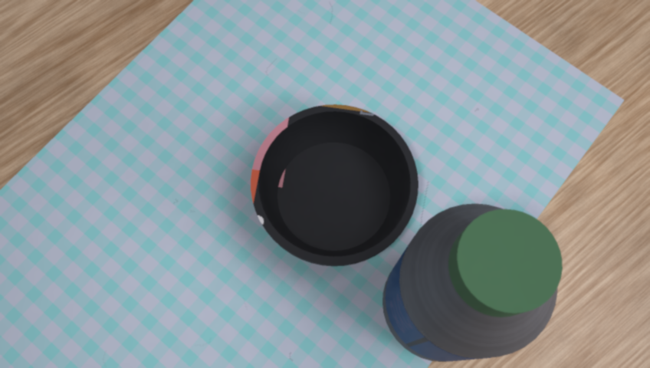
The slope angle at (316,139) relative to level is 58 degrees.
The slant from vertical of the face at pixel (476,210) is 31 degrees.
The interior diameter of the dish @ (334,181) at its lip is 0.07m.
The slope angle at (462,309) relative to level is 59 degrees.
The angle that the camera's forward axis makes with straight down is 17 degrees.
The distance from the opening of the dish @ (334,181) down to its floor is 0.02m.
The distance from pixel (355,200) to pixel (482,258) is 0.12m.
